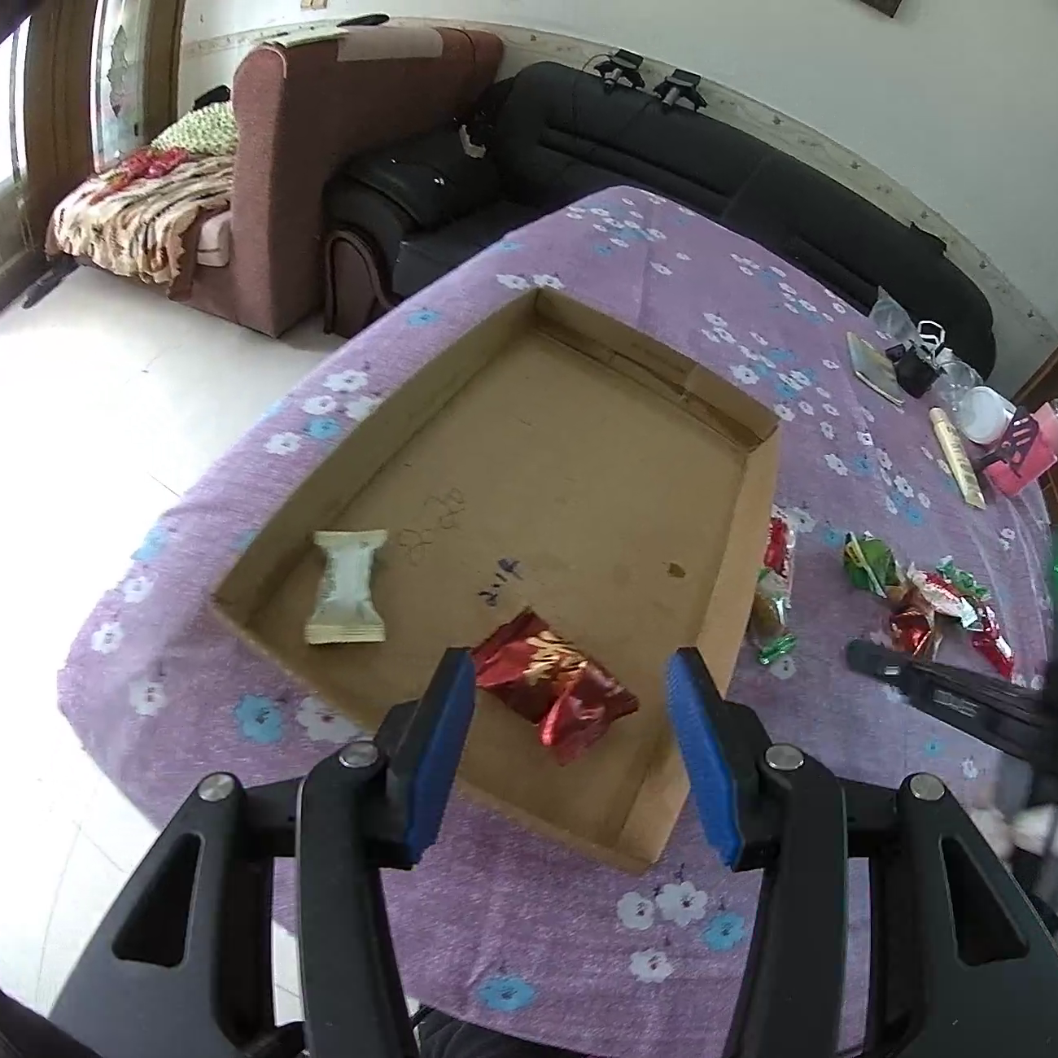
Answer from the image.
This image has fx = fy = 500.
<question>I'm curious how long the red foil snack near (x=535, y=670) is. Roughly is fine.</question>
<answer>Roughly 62 mm</answer>
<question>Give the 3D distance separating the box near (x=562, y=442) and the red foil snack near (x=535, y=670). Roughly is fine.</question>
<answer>Roughly 151 mm</answer>
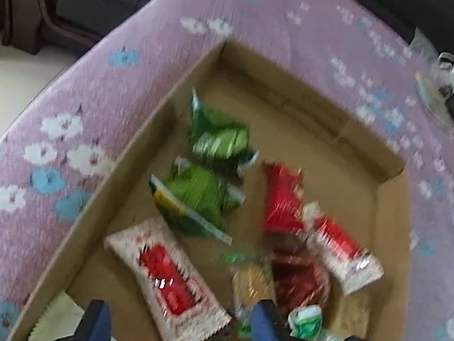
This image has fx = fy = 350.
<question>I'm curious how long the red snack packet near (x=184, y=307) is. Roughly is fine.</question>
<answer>Roughly 70 mm</answer>
